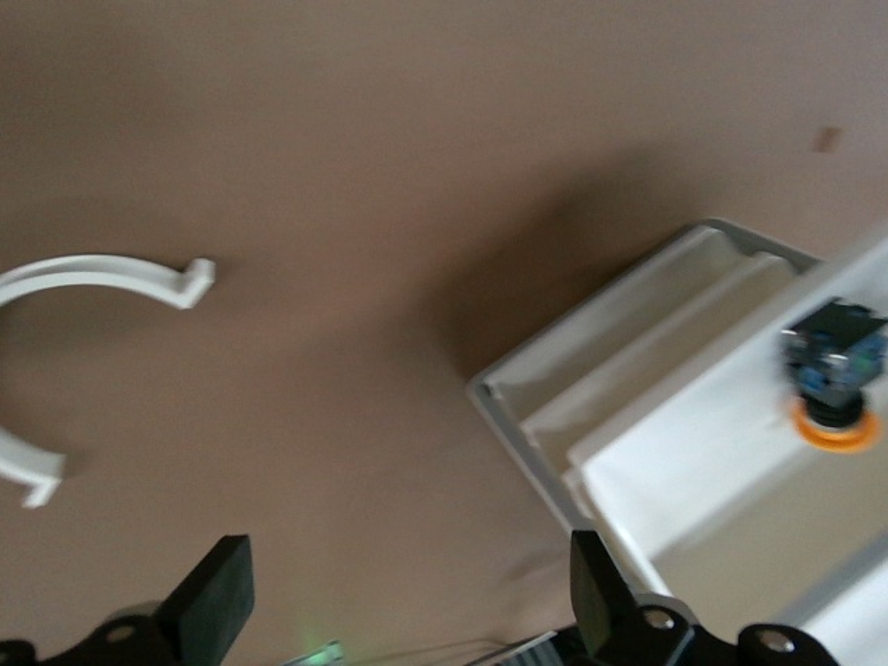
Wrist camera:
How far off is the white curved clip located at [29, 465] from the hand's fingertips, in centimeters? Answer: approximately 31.0 centimeters
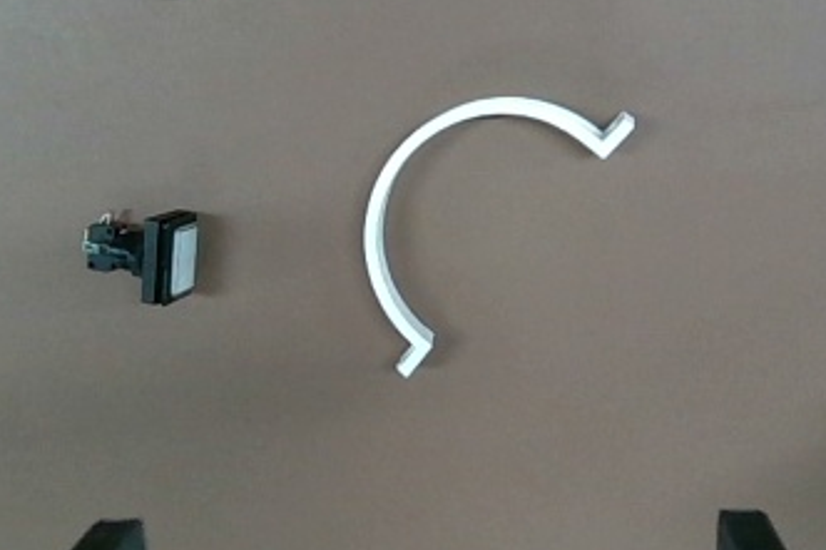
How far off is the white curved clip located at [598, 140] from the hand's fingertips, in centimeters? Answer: approximately 39.1 centimeters
